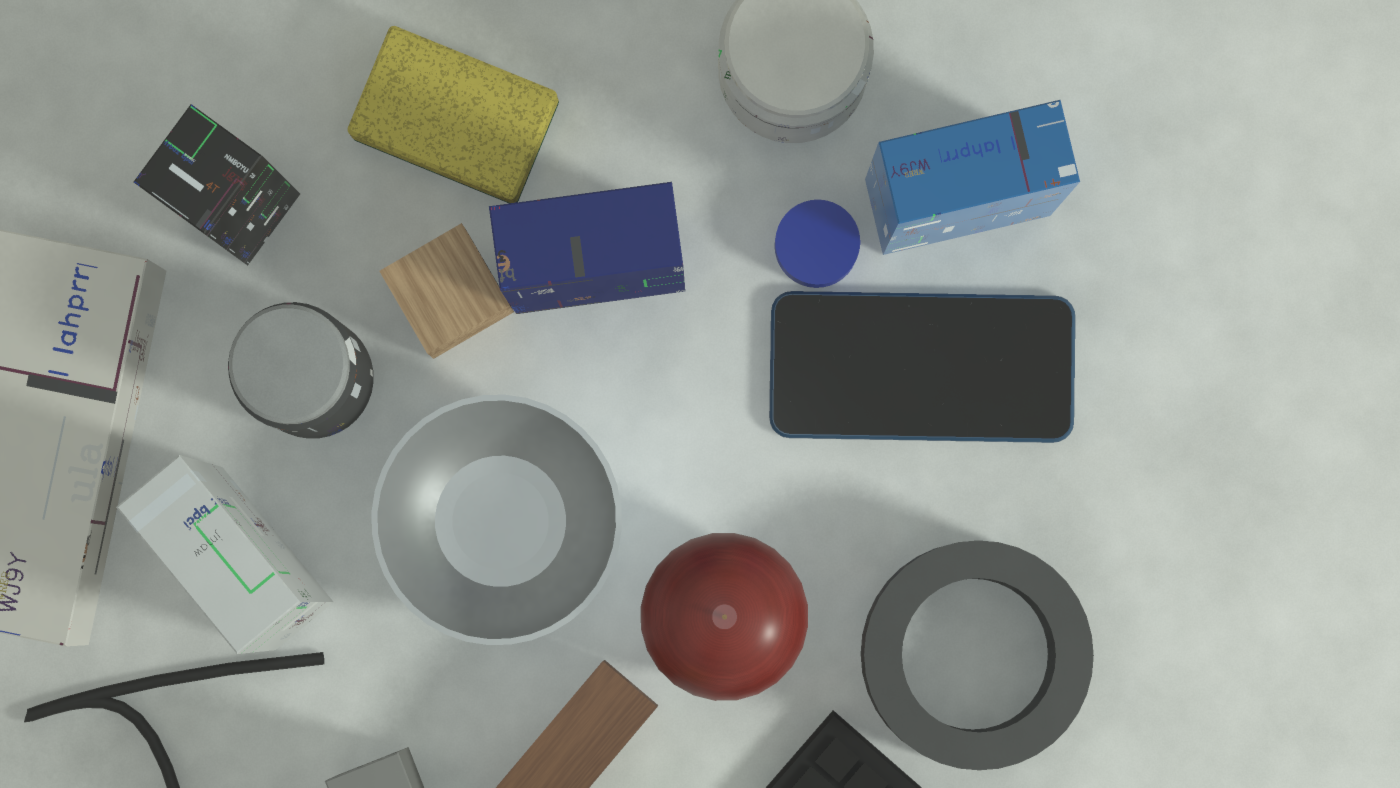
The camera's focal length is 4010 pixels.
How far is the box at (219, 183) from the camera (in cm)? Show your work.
Physical size: about 4.5 cm
Edge pixels: (191, 223), (247, 145)
Size in pixels = sqrt((247 - 191)^2 + (223 - 145)^2) = 96 px
Distance from the camera = focal length * physical size / size in pixels = 4010 * 4.5 / 96 = 188.0 cm
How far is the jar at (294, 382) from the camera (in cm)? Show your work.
Physical size: about 5.9 cm
Edge pixels: (273, 426), (329, 314)
Size in pixels = sqrt((329 - 273)^2 + (426 - 314)^2) = 125 px
Distance from the camera = focal length * physical size / size in pixels = 4010 * 5.9 / 125 = 189.3 cm
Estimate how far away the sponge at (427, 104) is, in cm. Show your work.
Physical size: about 9.3 cm
Edge pixels: (367, 80), (538, 149)
Size in pixels = sqrt((538 - 367)^2 + (149 - 80)^2) = 184 px
Distance from the camera = focal length * physical size / size in pixels = 4010 * 9.3 / 184 = 202.7 cm
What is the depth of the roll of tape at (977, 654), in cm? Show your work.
Physical size: about 11.4 cm
Edge pixels: (896, 573), (1059, 736)
Size in pixels = sqrt((1059 - 896)^2 + (736 - 573)^2) = 231 px
Distance from the camera = focal length * physical size / size in pixels = 4010 * 11.4 / 231 = 197.9 cm
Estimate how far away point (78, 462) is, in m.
1.964
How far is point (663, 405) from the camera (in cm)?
203.6
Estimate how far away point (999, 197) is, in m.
1.874
